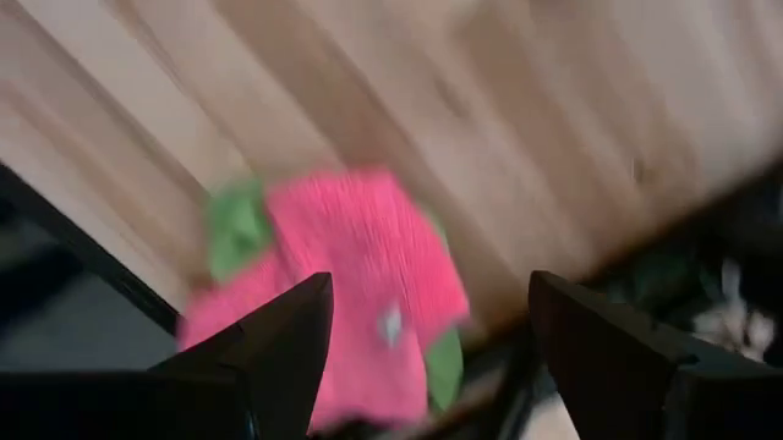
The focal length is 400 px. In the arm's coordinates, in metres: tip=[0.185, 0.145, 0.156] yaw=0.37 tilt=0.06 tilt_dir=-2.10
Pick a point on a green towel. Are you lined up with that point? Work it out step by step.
Green towel: at (235, 229)
Spot straight below the gripper: (425, 149)
Offset right in the picture ≈ -0.123 m
Offset up in the picture ≈ -0.047 m
Picture right, in the arm's axes = (cos(yaw), sin(yaw)) = (cos(0.37), sin(0.37)) = (0.932, 0.362)
Picture up, in the arm's axes = (-sin(yaw), cos(yaw)) = (-0.362, 0.932)
Move = offset right * picture right + offset up * picture up = -0.123 * (0.932, 0.362) + (-0.047) * (-0.362, 0.932) = (-0.098, -0.088) m
Goal = tip + move = (0.185, 0.145) + (-0.098, -0.088) = (0.087, 0.057) m
Length of the move = sqrt((-0.098)^2 + (-0.088)^2) = 0.132 m
Lined up (within 0.02 m)? 0.132 >= 0.02, so no
